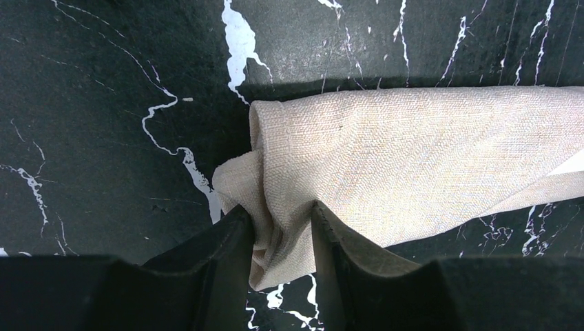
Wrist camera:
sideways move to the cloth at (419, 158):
6.4 centimetres right
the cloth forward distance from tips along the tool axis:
1.0 centimetres
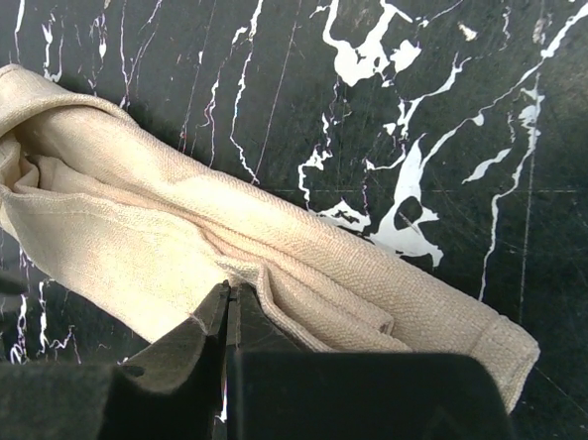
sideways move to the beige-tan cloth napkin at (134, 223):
3.8 centimetres left
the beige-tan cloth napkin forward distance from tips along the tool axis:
3.4 centimetres
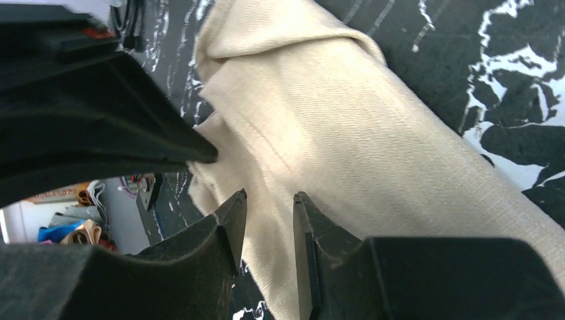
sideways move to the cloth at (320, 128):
2.7 centimetres right
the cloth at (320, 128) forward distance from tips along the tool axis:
2.4 centimetres
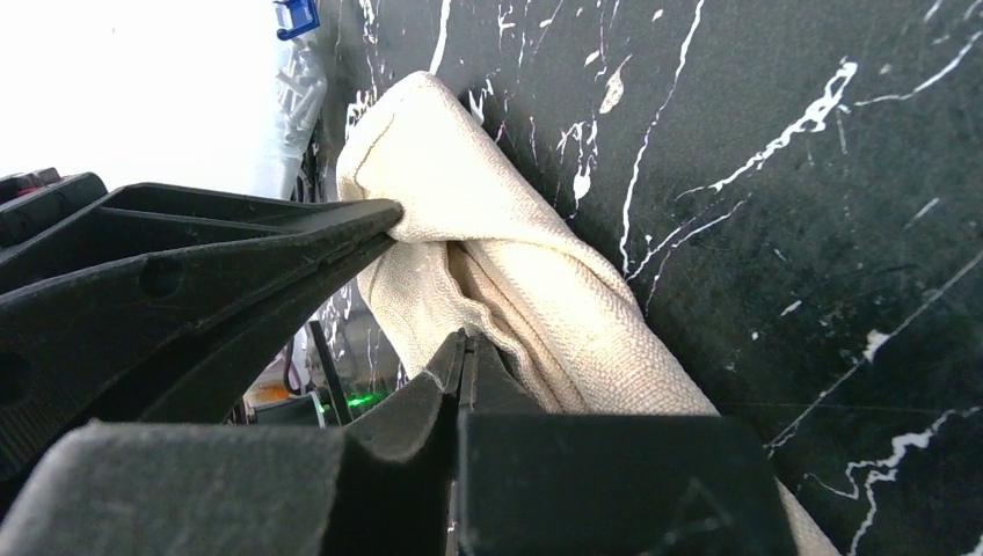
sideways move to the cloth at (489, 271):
0.7 centimetres right
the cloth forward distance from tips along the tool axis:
1.0 centimetres
